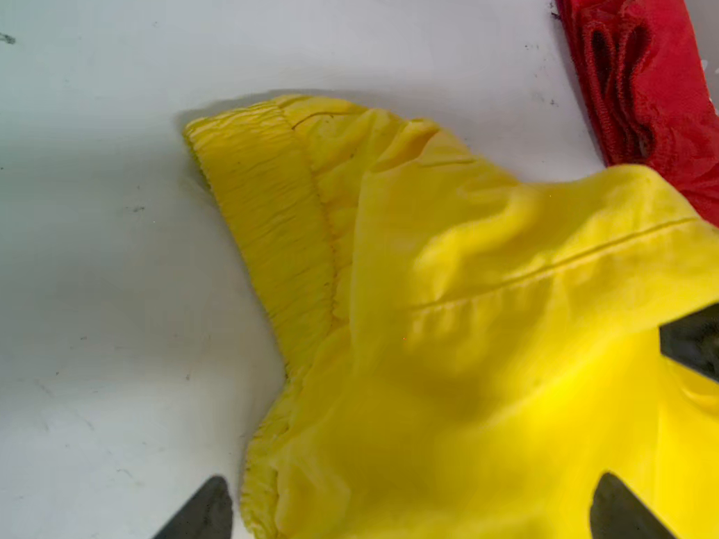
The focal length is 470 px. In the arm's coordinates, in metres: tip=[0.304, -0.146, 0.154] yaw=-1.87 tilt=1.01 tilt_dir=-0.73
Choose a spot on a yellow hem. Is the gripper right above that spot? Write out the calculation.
Yellow hem: at (576, 268)
Spot straight below the gripper: (222, 472)
Gap right in the picture ≈ 0.040 m
Gap up in the picture ≈ 0.048 m
Picture right, in the arm's axes = (cos(yaw), sin(yaw)) = (cos(-1.87), sin(-1.87)) = (-0.295, -0.956)
Picture up, in the arm's axes = (-sin(yaw), cos(yaw)) = (0.956, -0.295)
Move = gap right × picture right + gap up × picture up = 0.040 × (-0.295, -0.956) + 0.048 × (0.956, -0.295) = (0.034, -0.052) m
Goal = tip + move = (0.304, -0.146) + (0.034, -0.052) = (0.338, -0.198) m
Distance to move = √(0.034² + (-0.052)²) = 0.062 m
Lined up (within 0.02 m)? 0.062 ≥ 0.02, so no
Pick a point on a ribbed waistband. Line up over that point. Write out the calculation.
Ribbed waistband: at (278, 211)
Spot straight below the gripper: (222, 472)
Gap right in the picture ≈ 0.005 m
Gap up in the picture ≈ 0.109 m
Picture right, in the arm's axes = (cos(yaw), sin(yaw)) = (cos(-1.87), sin(-1.87)) = (-0.295, -0.956)
Picture up, in the arm's axes = (-sin(yaw), cos(yaw)) = (0.956, -0.295)
Move = gap right × picture right + gap up × picture up = 0.005 × (-0.295, -0.956) + 0.109 × (0.956, -0.295) = (0.103, -0.037) m
Goal = tip + move = (0.304, -0.146) + (0.103, -0.037) = (0.407, -0.183) m
Distance to move = √(0.103² + (-0.037)²) = 0.109 m
Already lined up (within 0.02 m)? 0.109 ≥ 0.02, so no
